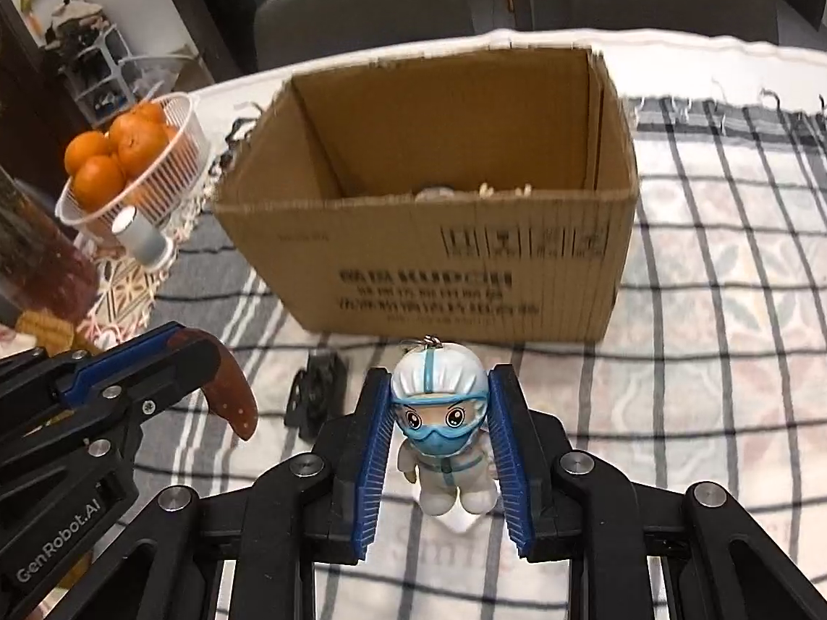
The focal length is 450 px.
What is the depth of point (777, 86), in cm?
43.0
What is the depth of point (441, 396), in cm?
10.9
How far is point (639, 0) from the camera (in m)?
0.547
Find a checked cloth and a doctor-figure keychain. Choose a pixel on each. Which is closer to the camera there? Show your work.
Checked cloth: at (783, 353), depth ≈ 25.8 cm
Doctor-figure keychain: at (440, 379), depth ≈ 11.0 cm
Compare the depths: 11.0 < 25.8
Answer: doctor-figure keychain
